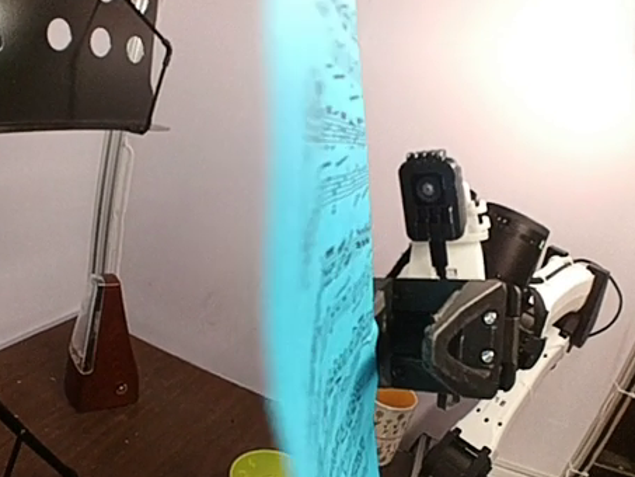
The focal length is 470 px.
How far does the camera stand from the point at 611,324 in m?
0.64

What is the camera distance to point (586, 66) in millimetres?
603

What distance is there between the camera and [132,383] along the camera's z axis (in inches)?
25.86

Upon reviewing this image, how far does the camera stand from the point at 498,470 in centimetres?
71.2

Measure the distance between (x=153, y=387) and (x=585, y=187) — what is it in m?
0.76

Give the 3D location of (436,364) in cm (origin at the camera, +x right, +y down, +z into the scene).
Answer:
(5.2, 5.4, 19.6)

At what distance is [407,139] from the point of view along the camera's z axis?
2.337 ft

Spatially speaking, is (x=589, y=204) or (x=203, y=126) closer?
(x=589, y=204)

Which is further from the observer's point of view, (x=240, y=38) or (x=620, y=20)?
(x=240, y=38)

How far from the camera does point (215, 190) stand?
840mm

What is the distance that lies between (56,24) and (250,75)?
1.804 feet

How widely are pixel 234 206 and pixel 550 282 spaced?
553 mm

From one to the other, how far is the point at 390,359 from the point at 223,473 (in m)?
0.43

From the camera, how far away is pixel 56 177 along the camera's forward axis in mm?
777

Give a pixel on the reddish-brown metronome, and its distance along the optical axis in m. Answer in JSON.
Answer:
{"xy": [103, 352], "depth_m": 0.611}

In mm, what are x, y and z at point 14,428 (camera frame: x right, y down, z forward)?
(-290, 174, 360)

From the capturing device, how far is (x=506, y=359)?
0.824 ft

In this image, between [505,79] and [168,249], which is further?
[168,249]

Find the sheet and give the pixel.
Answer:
(316, 282)
